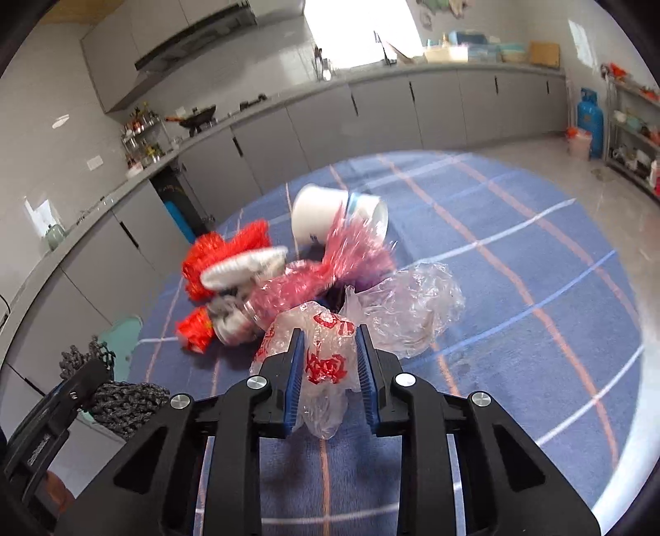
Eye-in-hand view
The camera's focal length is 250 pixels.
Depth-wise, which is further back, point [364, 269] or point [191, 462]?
Point [364, 269].
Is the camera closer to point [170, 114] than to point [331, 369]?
No.
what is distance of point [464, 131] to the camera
About 156.3 cm.
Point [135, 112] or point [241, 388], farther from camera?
Point [135, 112].
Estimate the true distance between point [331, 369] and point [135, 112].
About 256.5 cm.
